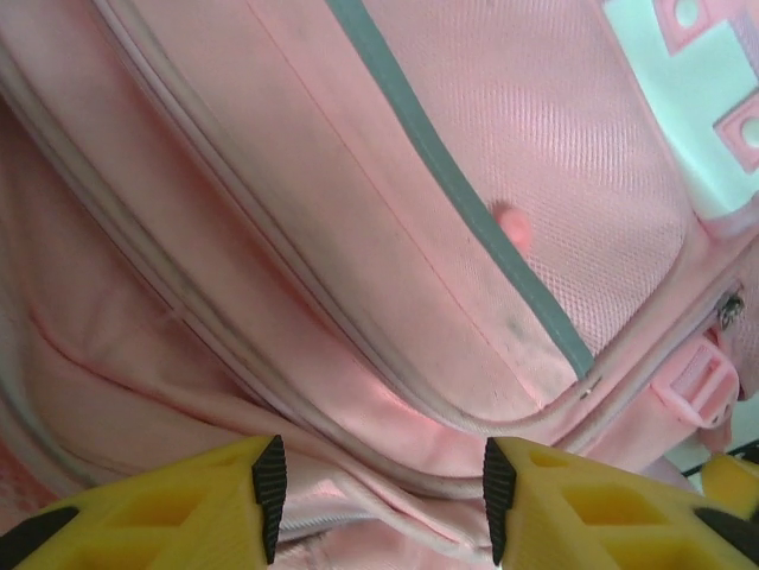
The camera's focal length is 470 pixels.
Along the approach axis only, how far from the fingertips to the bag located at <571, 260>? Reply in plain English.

Around 8.0cm forward.

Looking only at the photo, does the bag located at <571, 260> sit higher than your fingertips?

Yes.

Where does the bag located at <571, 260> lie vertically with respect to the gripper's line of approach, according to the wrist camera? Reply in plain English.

Shift 0.9cm up to line up.

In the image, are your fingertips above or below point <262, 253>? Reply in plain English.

The fingertips appear below point <262, 253> in the image.

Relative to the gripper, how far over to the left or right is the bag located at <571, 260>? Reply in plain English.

Roughly 6.5cm right for the bag located at <571, 260>.

